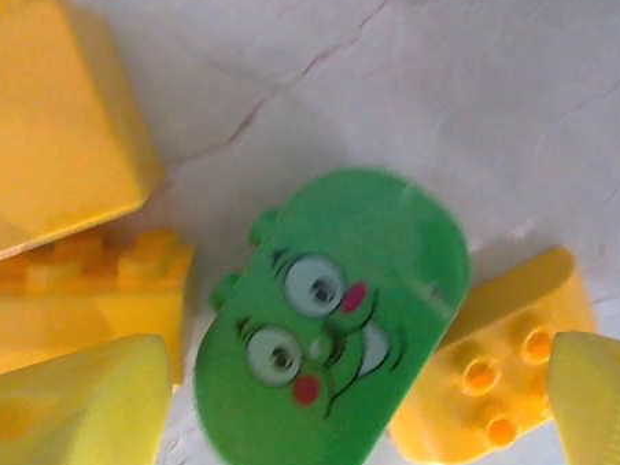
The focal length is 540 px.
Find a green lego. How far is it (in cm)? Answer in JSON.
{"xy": [351, 290], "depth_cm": 10.2}
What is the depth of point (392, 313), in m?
0.10
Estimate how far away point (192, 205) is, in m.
0.13
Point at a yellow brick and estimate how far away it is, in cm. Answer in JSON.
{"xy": [40, 152], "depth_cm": 9.0}
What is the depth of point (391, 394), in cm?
10.1
